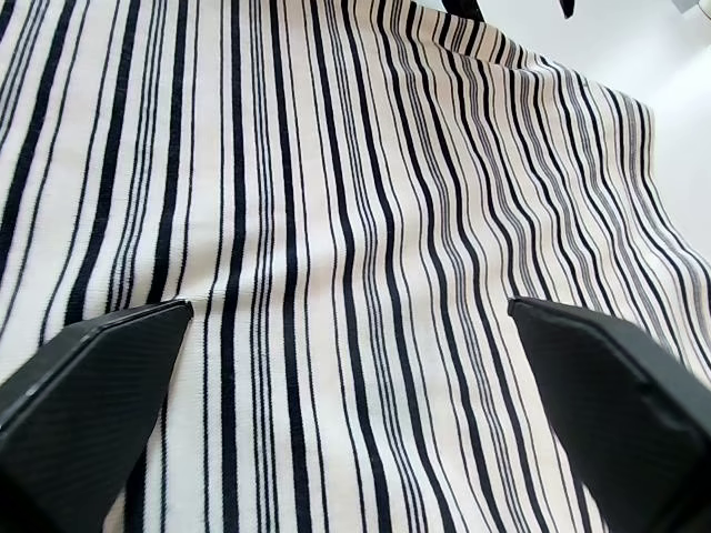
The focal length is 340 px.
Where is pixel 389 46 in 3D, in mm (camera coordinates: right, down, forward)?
(18, -124, 174)

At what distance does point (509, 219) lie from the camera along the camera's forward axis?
170 mm

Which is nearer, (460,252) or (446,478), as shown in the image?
(446,478)

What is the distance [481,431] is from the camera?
0.402ft

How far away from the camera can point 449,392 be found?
0.405 ft

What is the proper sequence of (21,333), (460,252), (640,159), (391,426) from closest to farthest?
(21,333)
(391,426)
(460,252)
(640,159)

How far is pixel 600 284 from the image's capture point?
0.180 metres

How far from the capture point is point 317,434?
0.101 m

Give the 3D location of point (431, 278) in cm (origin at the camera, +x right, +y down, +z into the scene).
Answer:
(3.2, -0.3, 13.8)

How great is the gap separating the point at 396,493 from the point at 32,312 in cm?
11.1

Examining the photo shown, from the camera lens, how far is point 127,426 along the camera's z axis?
0.072m

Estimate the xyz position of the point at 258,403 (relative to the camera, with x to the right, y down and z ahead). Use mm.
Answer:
(-28, 35, 99)

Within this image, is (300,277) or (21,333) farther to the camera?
(300,277)

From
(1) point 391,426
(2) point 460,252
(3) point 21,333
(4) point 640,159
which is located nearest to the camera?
(3) point 21,333

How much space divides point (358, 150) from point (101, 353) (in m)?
0.121

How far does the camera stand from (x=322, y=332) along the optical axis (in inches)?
4.52

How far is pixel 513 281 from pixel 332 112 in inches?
4.42

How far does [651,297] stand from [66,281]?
0.871 ft

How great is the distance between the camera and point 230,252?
0.110 m

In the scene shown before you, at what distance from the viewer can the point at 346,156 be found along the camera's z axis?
144 mm

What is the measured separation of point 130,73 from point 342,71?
87mm

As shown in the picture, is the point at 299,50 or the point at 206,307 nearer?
the point at 206,307

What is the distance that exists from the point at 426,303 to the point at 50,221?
123 mm
